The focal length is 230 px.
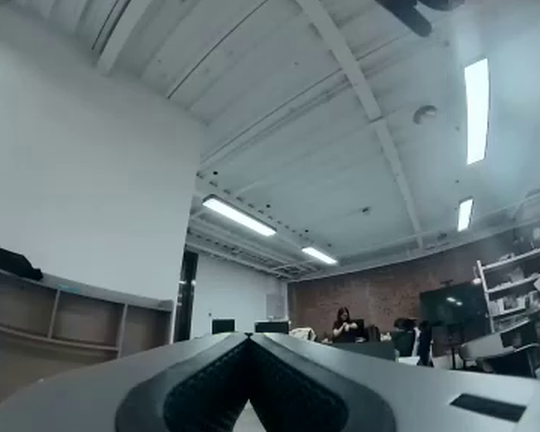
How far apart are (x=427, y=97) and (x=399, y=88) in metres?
0.329

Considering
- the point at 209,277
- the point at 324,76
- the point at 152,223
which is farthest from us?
the point at 209,277

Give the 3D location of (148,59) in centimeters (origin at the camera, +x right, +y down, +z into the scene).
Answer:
(-88.0, -118.0, 134.8)

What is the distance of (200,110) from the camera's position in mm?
1825

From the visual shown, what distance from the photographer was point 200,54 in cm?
139.2

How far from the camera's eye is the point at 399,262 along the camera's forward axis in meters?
4.690

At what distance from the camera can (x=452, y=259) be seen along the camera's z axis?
4095 mm

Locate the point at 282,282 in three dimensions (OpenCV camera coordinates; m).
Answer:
(0.350, 1.845, 6.161)

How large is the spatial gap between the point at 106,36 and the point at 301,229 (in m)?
3.727

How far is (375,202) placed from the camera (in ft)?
10.808

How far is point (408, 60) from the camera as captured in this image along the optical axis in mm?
1444

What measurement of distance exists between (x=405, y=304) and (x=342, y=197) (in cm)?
300.1

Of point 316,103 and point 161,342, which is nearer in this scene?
point 161,342

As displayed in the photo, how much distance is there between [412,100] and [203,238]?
3.938 meters

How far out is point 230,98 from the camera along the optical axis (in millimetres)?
1750

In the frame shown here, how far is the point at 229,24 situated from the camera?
1.227 m

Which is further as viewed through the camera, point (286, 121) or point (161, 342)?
point (286, 121)

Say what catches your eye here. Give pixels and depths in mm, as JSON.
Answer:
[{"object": "ceiling", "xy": [263, 12], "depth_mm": 1171}]
